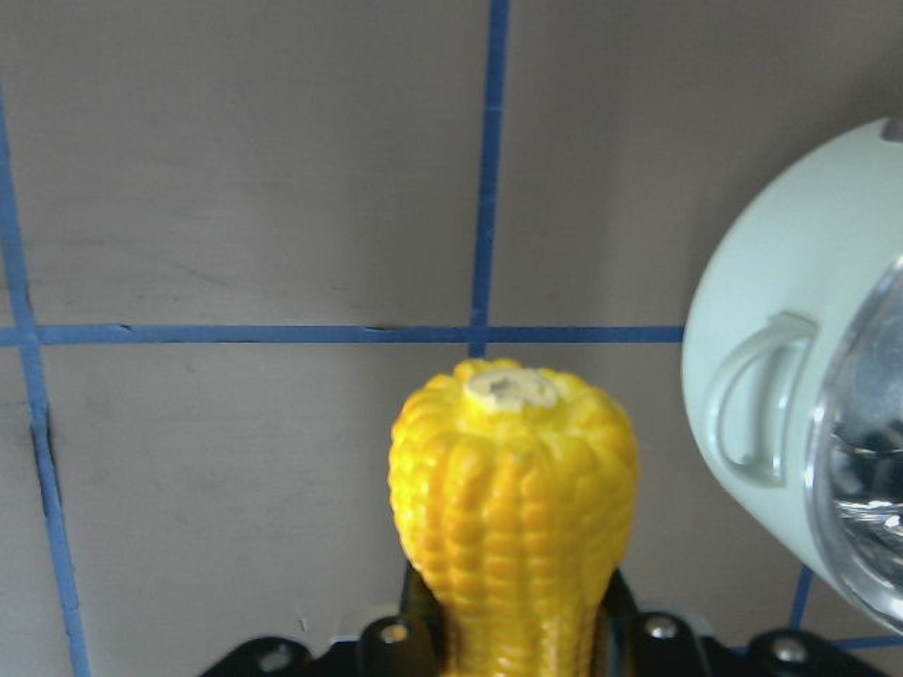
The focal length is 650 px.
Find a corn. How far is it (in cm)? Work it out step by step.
Location: (512, 459)
Opposite edges: (394, 518), (631, 518)
Apparent span = 631 - 394 = 237 px
Real span ~ 4.6 cm
Depth = focal length * real span / apparent span = 650 * 4.6 / 237 = 12.6 cm
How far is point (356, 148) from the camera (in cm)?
33.2
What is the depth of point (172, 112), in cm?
31.8
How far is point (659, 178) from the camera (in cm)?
35.4
